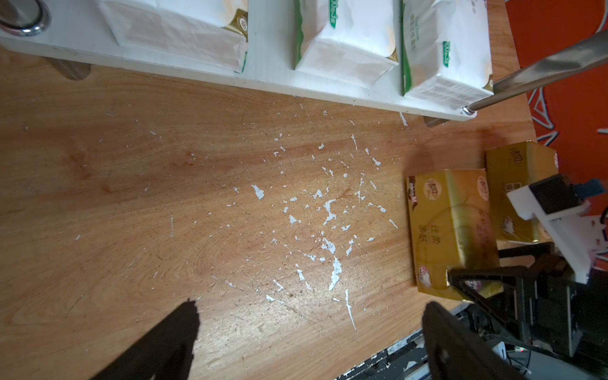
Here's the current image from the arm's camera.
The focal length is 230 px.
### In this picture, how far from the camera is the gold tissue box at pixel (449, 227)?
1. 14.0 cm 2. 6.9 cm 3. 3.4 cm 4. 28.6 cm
4

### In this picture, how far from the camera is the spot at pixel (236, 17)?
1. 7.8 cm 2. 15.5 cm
2

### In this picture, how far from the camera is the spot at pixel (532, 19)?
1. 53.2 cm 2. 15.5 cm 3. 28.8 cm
1

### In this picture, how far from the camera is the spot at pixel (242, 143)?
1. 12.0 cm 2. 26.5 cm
2

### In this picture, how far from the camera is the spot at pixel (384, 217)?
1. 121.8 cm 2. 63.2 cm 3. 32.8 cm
3

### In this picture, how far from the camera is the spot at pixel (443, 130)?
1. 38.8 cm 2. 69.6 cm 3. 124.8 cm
1

